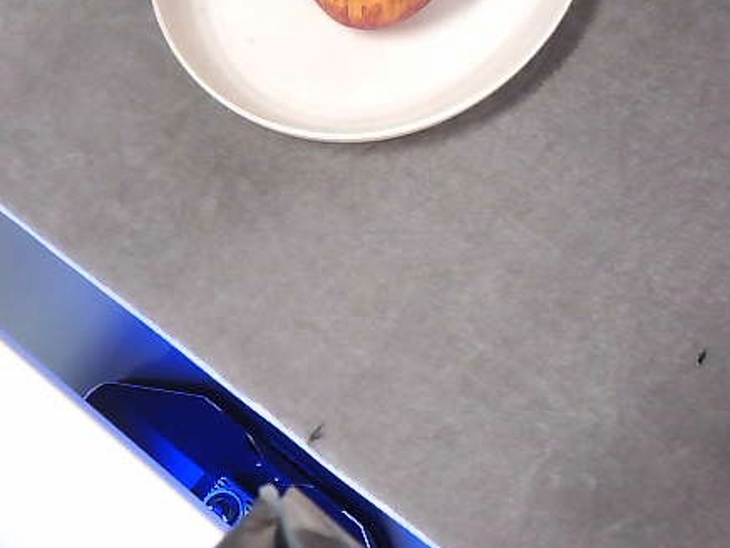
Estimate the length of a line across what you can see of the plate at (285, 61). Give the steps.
Actual size ~ 16.3 cm
Opposite edges: (174, 55), (534, 55)
Size in pixels = 534 - 174 = 360 px
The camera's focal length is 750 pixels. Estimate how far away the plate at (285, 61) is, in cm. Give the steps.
Distance from the camera = focal length * actual size / size in pixels = 750 * 16.3 / 360 = 34.0 cm
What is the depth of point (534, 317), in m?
0.33
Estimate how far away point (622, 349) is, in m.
0.32
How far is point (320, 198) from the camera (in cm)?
35.4
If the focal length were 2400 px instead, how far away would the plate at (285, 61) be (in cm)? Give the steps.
Distance from the camera = focal length * actual size / size in pixels = 2400 * 16.3 / 360 = 108.7 cm
